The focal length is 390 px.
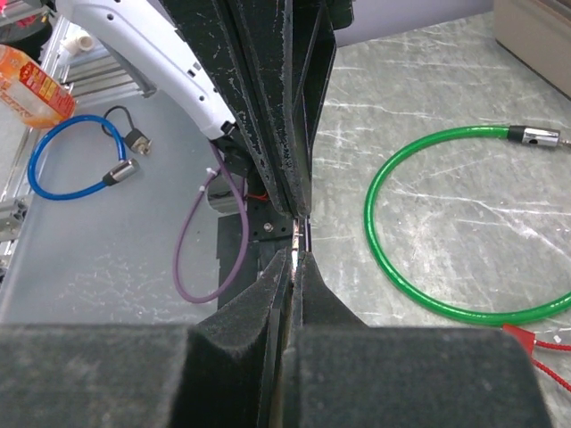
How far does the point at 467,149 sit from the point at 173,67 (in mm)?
382

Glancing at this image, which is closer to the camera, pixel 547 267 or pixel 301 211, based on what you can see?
pixel 301 211

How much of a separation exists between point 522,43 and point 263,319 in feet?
1.999

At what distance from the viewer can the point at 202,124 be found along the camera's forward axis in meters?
0.443

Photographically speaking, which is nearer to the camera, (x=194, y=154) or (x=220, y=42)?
(x=220, y=42)

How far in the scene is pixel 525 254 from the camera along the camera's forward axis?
0.425m

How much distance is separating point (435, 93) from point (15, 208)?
72.4cm

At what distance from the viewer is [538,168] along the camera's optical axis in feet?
1.526

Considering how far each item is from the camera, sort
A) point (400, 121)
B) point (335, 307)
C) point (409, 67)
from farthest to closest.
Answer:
point (409, 67) → point (400, 121) → point (335, 307)

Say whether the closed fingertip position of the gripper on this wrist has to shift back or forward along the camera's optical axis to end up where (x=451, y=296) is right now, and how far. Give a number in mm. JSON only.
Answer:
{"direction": "forward", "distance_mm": 281}

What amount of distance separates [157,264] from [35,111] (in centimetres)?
43.1

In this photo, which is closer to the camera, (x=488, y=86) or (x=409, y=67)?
(x=488, y=86)

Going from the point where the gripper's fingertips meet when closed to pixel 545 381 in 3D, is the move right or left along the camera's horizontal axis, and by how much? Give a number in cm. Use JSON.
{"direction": "right", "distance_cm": 25.5}

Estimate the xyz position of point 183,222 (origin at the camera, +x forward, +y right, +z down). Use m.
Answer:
(0.590, -0.152, 0.013)

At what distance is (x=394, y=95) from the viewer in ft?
1.922

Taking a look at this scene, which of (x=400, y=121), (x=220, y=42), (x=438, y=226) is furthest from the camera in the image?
(x=400, y=121)

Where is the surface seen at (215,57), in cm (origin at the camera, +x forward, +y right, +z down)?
(12.1, -2.1, -4.8)

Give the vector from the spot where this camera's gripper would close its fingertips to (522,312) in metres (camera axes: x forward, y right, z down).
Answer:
(0.242, 0.246, 0.086)

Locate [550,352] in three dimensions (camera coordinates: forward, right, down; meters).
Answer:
(0.376, 0.270, 0.142)

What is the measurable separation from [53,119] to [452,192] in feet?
2.433

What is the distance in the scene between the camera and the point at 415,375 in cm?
3.0

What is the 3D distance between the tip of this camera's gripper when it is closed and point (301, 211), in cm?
1.9

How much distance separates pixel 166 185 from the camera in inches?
25.02

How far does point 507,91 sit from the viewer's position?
0.529m

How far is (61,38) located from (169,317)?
825 millimetres

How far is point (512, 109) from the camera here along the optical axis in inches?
20.23

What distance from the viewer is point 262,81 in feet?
0.403
